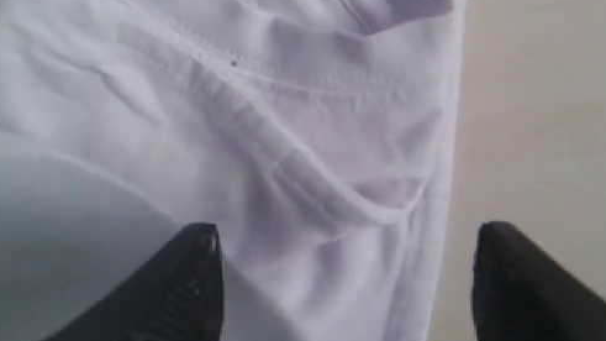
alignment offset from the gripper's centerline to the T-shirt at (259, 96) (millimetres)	left by 24; up by 17
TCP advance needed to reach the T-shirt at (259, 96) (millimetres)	50
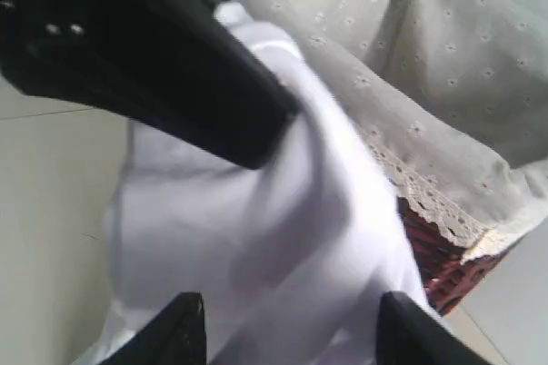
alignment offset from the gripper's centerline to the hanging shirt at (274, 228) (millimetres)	left by 6; up by 16
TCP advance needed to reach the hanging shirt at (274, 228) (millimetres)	29
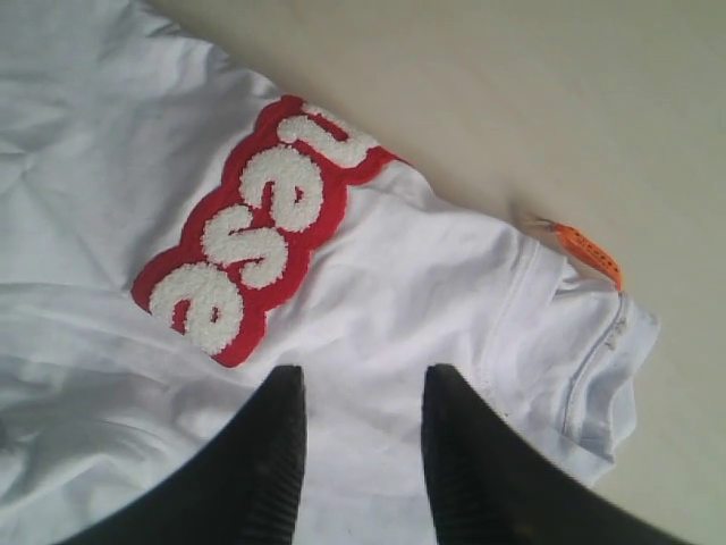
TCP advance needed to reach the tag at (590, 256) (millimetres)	189
